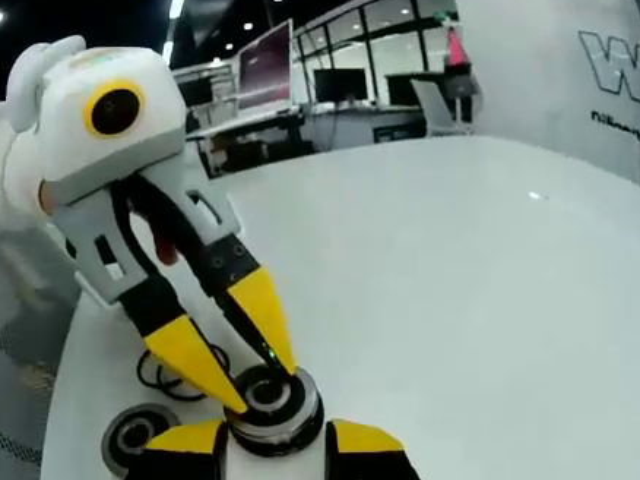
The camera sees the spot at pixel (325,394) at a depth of 5.5 inches.
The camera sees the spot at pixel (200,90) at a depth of 120.1 inches.
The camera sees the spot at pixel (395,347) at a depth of 6.5 inches.
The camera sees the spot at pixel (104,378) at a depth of 5.8 inches.
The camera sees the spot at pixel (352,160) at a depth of 24.2 inches.
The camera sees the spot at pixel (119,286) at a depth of 4.2 inches.
